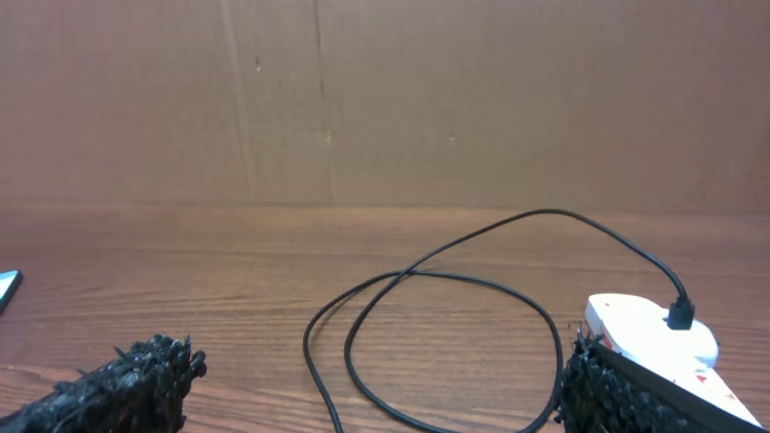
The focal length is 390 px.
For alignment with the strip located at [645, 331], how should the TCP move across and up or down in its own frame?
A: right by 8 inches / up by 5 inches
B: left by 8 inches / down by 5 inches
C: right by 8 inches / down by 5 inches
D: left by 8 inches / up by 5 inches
C
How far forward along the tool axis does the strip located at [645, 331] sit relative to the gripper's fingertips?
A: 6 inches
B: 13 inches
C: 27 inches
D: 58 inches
A
